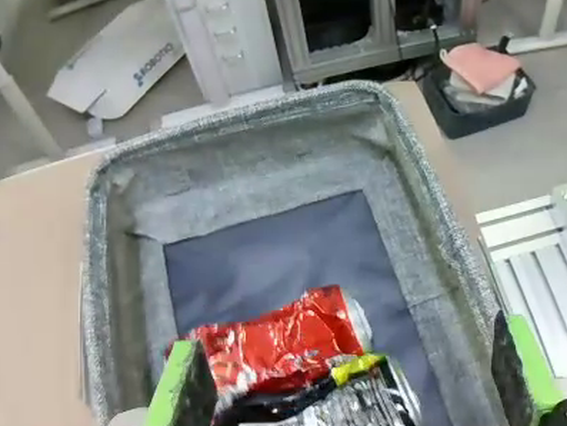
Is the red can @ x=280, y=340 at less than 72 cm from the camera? Yes
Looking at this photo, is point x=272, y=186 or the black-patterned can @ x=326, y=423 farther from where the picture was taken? Point x=272, y=186
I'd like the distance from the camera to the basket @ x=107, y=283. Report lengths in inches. Around 12.4 in
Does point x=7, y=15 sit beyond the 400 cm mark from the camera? No
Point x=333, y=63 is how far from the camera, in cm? Around 157.1 cm
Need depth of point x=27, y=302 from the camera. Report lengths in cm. Around 39.7 cm
